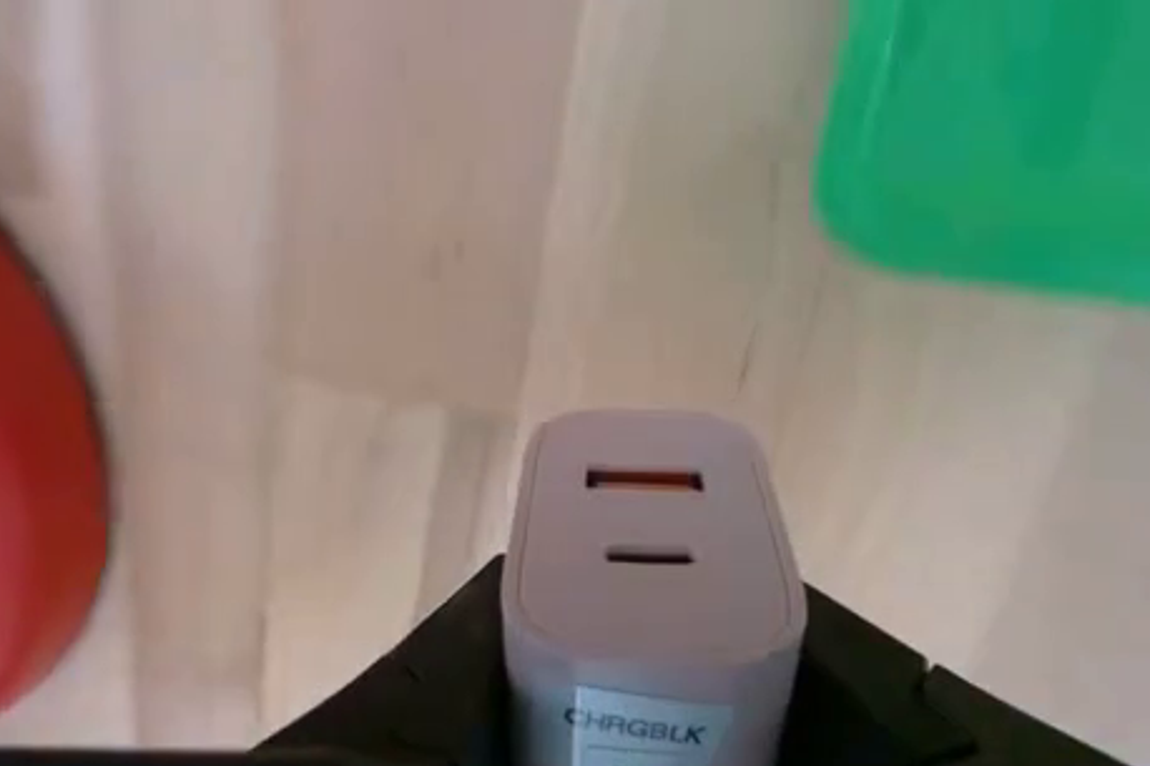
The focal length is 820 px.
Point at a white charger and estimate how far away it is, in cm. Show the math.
Position in the image: (651, 626)
Edges: (505, 656), (797, 656)
Apparent size = 797 - 505 = 292 px
True size ~ 2.5 cm
Depth = focal length * true size / apparent size = 820 * 2.5 / 292 = 7.0 cm
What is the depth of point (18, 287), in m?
0.142
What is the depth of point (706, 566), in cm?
7.5
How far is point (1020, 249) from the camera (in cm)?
12.7
